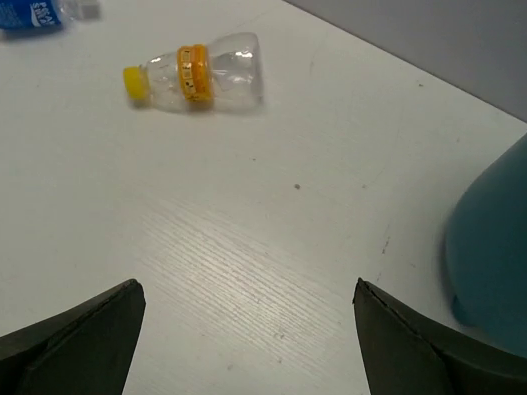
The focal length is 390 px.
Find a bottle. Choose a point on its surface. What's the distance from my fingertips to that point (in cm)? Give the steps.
Where the fingertips would meet: at (248, 289), depth: about 14.9 cm
Bottle: at (217, 75), depth: about 41.3 cm
Forward = object depth - fingertip depth = 41.3 - 14.9 = 26.4 cm
Right of the fingertips: about -4.4 cm
Down from the fingertips: about -19.7 cm
Total distance = sqrt(forward^2 + right^2 + down^2) = sqrt(26.4^2 + (-4.4)^2 + (-19.7)^2) = 33.2 cm
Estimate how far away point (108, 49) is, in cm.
45.4
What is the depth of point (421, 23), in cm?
42.8
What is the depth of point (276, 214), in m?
0.411
